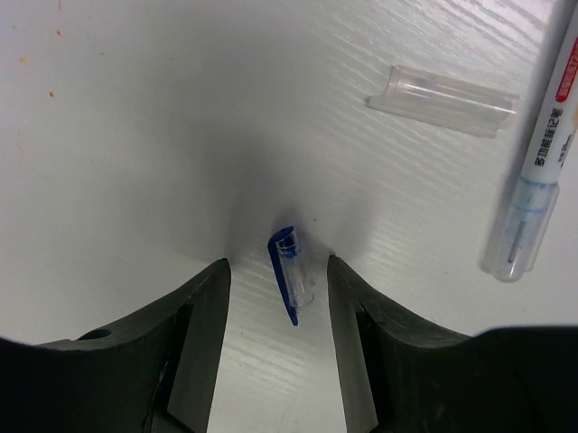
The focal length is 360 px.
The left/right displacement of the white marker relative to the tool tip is 9.0 cm right.
